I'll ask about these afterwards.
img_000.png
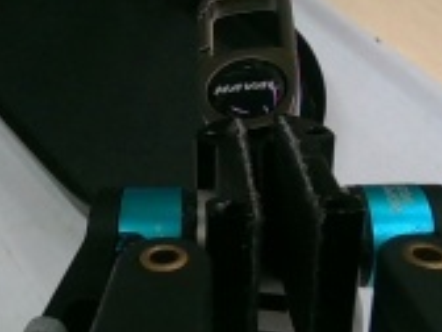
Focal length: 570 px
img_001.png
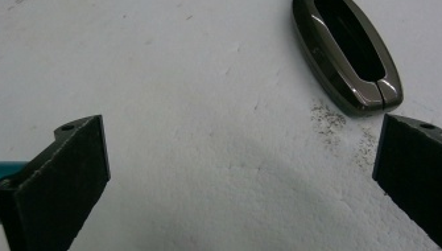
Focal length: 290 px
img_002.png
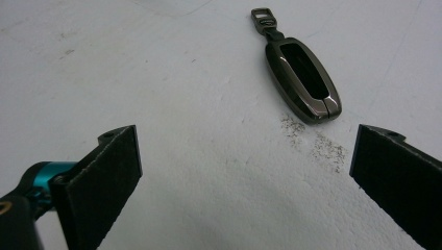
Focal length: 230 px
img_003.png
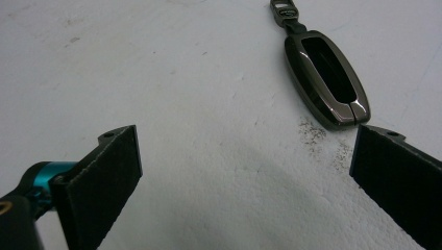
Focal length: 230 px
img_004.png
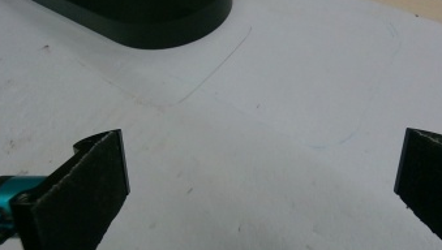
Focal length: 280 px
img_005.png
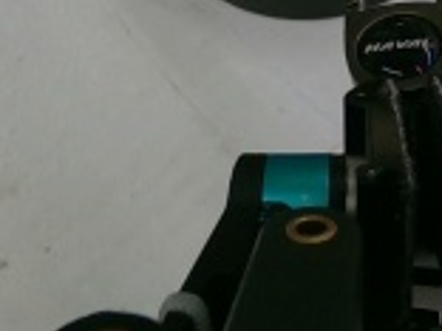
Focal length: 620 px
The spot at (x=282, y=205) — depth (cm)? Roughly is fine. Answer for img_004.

18cm

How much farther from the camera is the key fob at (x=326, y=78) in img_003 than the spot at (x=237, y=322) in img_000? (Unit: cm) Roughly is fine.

7cm

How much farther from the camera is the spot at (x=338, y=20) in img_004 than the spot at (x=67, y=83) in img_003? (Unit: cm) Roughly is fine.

11cm

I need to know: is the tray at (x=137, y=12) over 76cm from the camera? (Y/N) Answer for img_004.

N

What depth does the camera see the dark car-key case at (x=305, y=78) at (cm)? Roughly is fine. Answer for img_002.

17cm

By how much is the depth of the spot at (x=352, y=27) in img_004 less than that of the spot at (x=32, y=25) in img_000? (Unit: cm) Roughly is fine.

8cm

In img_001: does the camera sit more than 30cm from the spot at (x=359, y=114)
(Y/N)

N

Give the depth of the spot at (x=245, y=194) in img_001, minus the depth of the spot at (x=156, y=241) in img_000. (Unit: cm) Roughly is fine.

5cm

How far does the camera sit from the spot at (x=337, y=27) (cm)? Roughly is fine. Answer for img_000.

35cm

